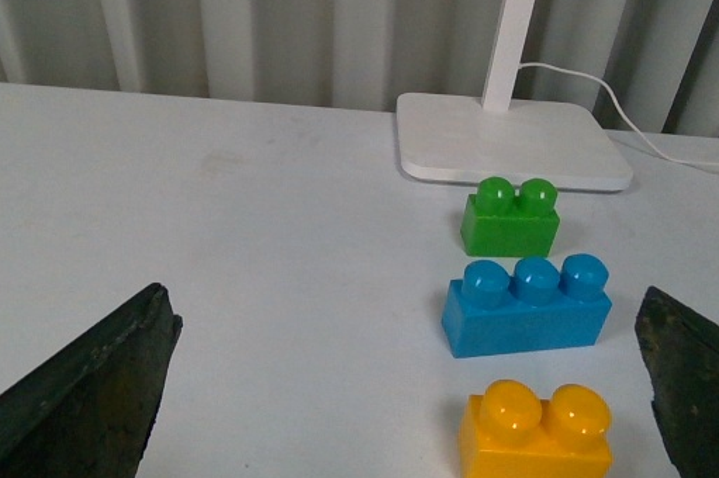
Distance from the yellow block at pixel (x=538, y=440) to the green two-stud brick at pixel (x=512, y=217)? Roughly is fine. 18 centimetres
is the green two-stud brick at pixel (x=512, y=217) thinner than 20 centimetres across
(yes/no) yes
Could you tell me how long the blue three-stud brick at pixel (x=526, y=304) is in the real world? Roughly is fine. 10 centimetres
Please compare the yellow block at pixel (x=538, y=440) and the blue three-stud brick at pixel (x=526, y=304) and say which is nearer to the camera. the yellow block
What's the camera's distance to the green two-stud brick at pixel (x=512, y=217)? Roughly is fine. 41 centimetres
